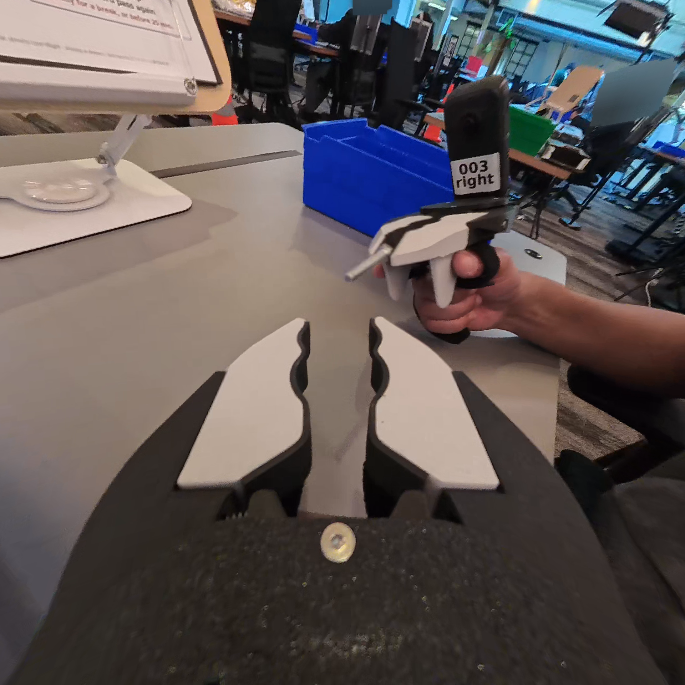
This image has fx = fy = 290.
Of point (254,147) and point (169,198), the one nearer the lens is point (169,198).
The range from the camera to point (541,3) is 4.645 m.
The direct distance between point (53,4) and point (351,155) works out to 0.276 m.
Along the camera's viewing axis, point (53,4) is 0.208 m out.
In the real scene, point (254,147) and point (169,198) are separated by 0.299 m, point to point.
